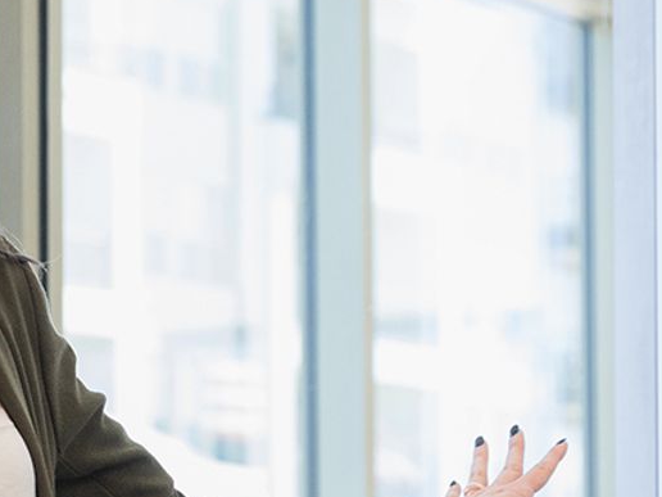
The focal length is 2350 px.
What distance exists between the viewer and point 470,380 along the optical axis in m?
3.56

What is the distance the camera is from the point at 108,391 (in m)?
3.59

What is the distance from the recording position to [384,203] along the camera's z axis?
3620 mm

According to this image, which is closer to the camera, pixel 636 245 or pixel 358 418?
pixel 636 245

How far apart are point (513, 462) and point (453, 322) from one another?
1279 millimetres

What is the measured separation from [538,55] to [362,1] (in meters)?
0.32

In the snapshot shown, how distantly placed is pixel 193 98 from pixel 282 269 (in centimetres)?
30

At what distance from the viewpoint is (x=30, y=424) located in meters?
1.85

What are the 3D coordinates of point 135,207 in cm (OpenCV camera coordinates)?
(-30, -6, 363)

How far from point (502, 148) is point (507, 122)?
1.6 inches

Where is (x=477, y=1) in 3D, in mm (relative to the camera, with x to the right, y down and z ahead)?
(215, -367, 3550)

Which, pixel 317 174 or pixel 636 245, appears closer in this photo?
pixel 636 245

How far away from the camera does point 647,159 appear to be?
2.56 meters

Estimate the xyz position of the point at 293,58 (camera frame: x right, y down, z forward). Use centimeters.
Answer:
(-6, -30, 372)

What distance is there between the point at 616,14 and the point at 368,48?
1084 mm

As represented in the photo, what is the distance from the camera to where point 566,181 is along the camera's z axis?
348 centimetres

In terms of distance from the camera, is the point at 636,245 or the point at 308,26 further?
the point at 308,26

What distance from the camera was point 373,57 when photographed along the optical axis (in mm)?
3645

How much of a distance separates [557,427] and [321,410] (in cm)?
40

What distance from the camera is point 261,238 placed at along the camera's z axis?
12.1 feet

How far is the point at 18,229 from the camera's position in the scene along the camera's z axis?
3419 millimetres
